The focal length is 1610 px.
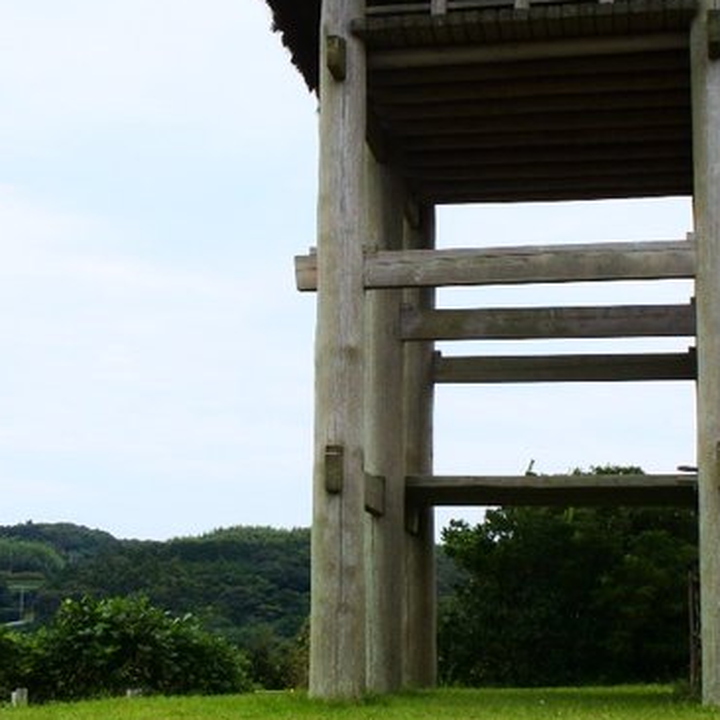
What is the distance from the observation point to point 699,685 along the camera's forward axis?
14.0 m

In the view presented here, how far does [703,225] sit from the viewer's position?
12186 millimetres

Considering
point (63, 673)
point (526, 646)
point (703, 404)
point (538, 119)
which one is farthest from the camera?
point (526, 646)

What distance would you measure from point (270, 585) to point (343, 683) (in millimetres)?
34302

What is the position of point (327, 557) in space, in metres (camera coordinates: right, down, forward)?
(-0.25, 1.52, 12.45)

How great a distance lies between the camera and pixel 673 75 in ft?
45.7

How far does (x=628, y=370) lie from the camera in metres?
16.5

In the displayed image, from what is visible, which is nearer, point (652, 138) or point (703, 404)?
point (703, 404)

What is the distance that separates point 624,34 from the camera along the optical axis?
12.8 m

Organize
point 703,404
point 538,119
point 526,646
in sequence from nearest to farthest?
point 703,404, point 538,119, point 526,646

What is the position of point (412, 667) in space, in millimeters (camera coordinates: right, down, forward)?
(549, 3254, 17184)

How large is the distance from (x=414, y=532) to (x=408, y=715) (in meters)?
5.69

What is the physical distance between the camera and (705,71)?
12.4 metres

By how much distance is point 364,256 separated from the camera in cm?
1295

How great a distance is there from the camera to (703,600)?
39.2 ft

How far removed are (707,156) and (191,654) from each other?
10.8m

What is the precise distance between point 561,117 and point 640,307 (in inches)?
81.6

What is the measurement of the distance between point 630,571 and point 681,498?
14.7 meters

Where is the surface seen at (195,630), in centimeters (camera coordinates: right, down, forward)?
(-210, 345, 2064)

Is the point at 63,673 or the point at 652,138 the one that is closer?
the point at 652,138

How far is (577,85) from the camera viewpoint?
1414 centimetres

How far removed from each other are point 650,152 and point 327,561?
6367 millimetres

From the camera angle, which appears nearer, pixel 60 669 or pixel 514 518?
pixel 60 669
